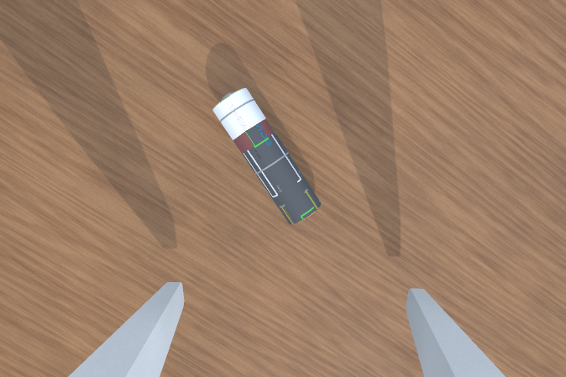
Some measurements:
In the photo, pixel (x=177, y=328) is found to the left of the gripper.
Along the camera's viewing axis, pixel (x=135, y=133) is 15 centimeters out.
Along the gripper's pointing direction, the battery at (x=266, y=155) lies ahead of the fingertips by 1 centimeter.
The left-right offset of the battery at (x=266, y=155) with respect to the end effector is 1 centimeter left.
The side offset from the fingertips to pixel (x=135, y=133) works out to 6 centimeters left.
